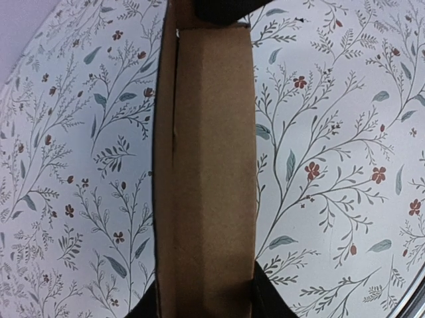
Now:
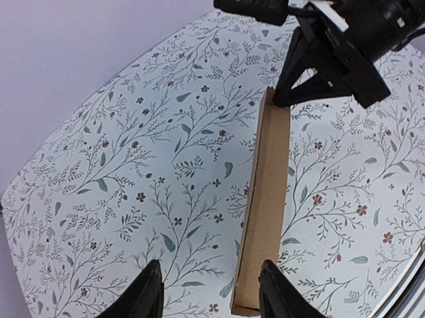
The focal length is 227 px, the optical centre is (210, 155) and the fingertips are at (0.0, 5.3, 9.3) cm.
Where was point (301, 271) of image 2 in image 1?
[302, 278]
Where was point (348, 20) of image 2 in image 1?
out of view
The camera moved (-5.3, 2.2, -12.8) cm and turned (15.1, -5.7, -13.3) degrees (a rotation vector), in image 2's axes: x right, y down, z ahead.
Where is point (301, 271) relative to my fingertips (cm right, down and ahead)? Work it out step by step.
Same point in image 1: (302, 278)
Lens distortion: large, but it has little effect on this depth
Corrected for the turn = (302, 278) rotated by (-15.1, 5.7, 13.3) degrees = (306, 408)
Shift in y = 408 - 271 = 137 px
Pixels from centre = 408 - 155 = 253 px
Depth = (focal length * move down - pixels from centre * move ahead) / shift = (227 * 2.2 - 253 * (-12.8)) / 137 = (499.4 - (-3238.4)) / 137 = 3737.8 / 137 = 27.3 cm
Right of the camera ≈ 12.7 cm
Down from the camera ≈ 16.3 cm
Offset = (right, down, depth) - fingertips = (12.7, 16.3, 27.3) - (0.0, 5.3, 9.3) = (12.7, 11.0, 18.0) cm
Would closing now pinch that exact spot? no
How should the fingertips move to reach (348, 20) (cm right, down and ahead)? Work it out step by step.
Same point in image 1: out of view, so can't triangulate
Estimated depth ≈ 12.5 cm
Right of the camera ≈ 10.1 cm
Down from the camera ≈ -10.0 cm
Offset = (right, down, depth) - fingertips = (10.1, -10.0, 12.5) - (0.0, 5.3, 9.3) = (10.1, -15.3, 3.2) cm
Would closing now pinch that exact spot? no
